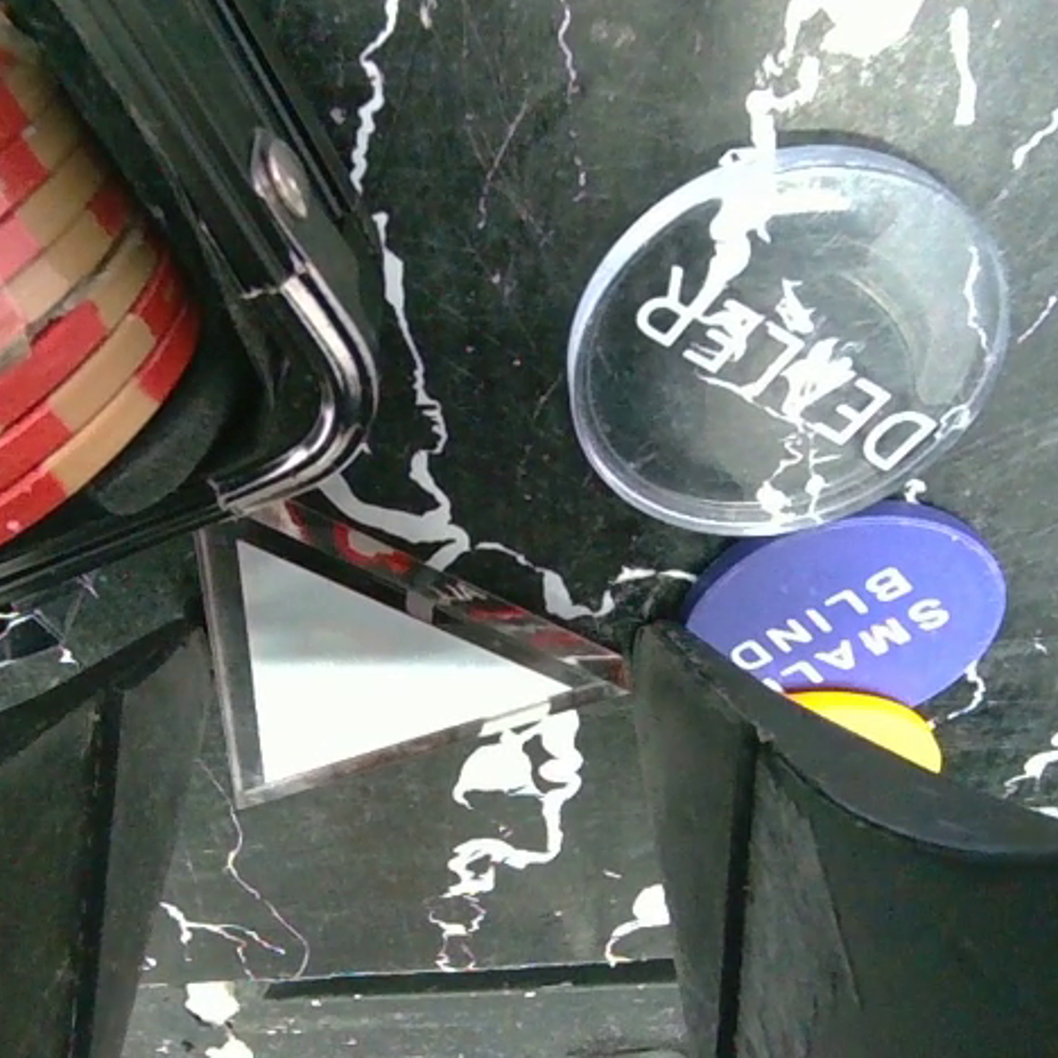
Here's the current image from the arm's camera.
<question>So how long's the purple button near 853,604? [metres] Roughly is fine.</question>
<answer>around 0.05 metres</answer>
